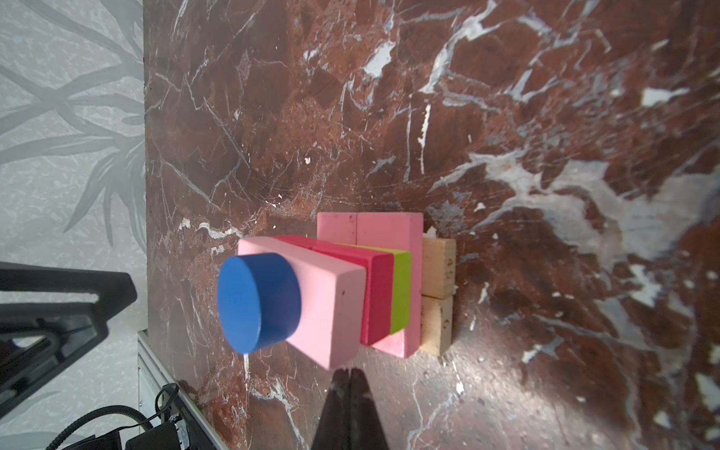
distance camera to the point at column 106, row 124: 508 millimetres
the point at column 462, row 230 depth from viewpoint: 129 millimetres
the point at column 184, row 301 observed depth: 369 millimetres
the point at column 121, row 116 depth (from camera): 526 millimetres
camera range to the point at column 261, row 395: 243 millimetres
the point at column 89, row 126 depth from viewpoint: 490 millimetres
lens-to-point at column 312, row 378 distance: 197 millimetres
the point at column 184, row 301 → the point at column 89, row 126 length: 412 millimetres
